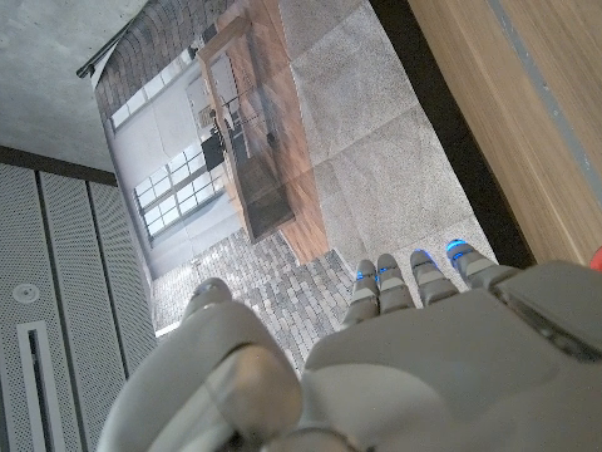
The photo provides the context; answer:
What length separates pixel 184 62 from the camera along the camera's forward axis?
0.79m

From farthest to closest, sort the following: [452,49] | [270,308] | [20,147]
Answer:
[20,147], [270,308], [452,49]

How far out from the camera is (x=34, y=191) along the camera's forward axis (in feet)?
4.32

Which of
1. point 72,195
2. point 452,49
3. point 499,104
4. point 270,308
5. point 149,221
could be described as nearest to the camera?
point 499,104

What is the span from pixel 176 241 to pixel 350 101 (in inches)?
20.83

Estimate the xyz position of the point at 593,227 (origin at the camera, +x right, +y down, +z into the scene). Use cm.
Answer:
(29.2, 0.2, 25.5)

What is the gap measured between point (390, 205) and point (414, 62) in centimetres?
27.2

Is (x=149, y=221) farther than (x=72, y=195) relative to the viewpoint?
No

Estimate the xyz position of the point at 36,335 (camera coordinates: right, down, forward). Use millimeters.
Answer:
(-982, 381, 1101)

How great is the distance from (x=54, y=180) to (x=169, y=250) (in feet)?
3.52

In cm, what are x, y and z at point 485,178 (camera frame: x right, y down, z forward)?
(33.4, -7.7, 48.0)

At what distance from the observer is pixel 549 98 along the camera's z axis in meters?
0.25

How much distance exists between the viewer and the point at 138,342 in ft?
4.34

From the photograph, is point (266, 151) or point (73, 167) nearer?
point (266, 151)

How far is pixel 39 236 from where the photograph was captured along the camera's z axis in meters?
1.26

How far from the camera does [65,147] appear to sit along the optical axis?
1397 millimetres

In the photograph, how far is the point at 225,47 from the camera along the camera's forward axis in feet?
2.40

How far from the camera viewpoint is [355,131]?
56.0cm

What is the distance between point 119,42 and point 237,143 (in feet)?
1.84

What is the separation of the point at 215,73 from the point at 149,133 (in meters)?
0.25

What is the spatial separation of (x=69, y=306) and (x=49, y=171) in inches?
24.05

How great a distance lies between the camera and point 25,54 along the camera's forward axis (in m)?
1.00

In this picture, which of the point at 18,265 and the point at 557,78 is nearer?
the point at 557,78
